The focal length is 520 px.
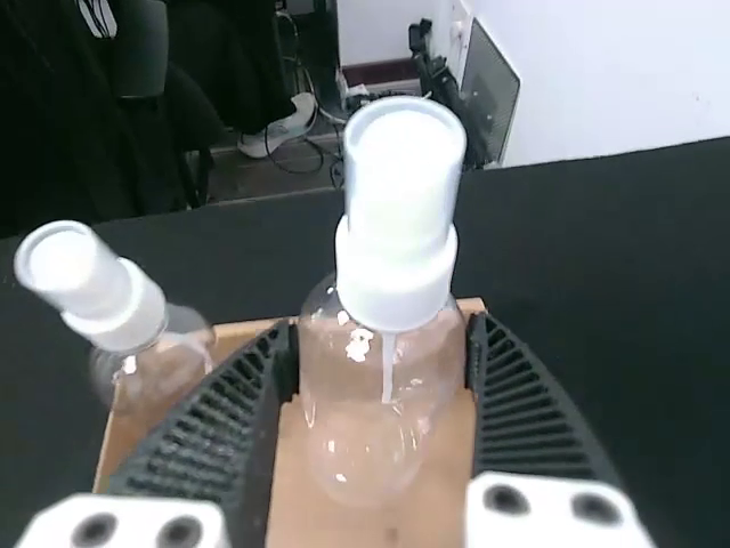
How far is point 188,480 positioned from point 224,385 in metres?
0.024

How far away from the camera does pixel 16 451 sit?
25.2 centimetres

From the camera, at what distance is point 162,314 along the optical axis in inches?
6.55

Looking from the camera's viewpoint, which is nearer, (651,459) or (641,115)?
(651,459)

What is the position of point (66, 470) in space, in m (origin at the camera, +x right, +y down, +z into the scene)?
(-0.138, 0.096, 0.245)

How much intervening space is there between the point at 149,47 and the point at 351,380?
0.821 m

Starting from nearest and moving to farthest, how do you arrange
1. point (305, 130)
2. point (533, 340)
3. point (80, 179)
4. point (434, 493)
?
point (434, 493) < point (533, 340) < point (80, 179) < point (305, 130)

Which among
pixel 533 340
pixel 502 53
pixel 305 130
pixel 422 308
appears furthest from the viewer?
pixel 305 130

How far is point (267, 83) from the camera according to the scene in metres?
1.359

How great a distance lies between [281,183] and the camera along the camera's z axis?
55.40 inches

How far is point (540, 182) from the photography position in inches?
13.84

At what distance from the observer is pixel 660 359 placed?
0.875 ft

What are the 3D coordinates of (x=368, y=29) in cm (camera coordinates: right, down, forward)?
(3.2, -74.1, 161.9)

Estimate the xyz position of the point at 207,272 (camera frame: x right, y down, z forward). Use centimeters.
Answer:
(-9.3, 0.3, 31.7)

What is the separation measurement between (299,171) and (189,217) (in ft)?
3.642

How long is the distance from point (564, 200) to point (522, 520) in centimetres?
29.8

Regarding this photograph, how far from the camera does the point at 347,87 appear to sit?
162.8cm

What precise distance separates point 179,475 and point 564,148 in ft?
3.198

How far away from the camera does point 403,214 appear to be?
0.286 feet

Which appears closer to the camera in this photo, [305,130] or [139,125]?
[139,125]

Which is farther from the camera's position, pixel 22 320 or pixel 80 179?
pixel 80 179

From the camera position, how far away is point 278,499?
228 millimetres

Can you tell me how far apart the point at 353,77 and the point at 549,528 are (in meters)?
1.733
